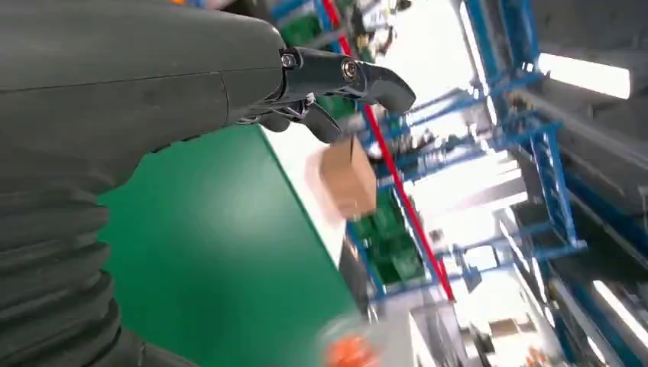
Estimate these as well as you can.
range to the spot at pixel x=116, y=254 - 0.36 meters
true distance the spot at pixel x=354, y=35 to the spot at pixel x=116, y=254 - 3.47 meters
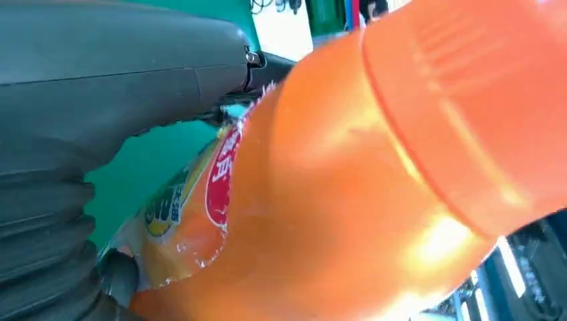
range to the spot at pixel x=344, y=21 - 2.20 meters
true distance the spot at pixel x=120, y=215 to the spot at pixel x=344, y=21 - 2.27 meters
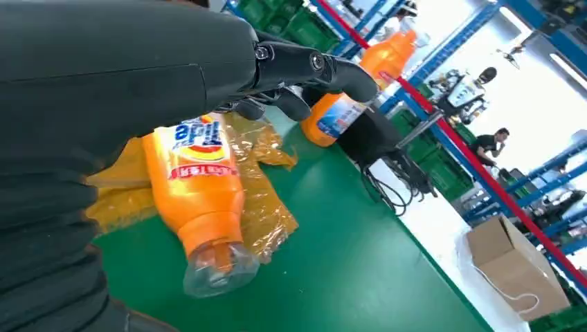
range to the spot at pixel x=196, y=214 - 0.26 meters
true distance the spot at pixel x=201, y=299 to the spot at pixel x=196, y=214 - 0.08 meters
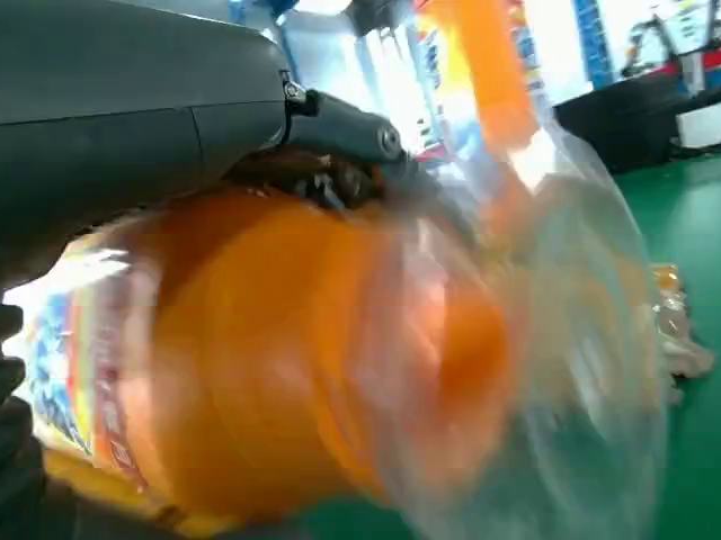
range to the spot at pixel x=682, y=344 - 0.16 meters
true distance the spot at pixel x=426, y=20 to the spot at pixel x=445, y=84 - 0.05 meters
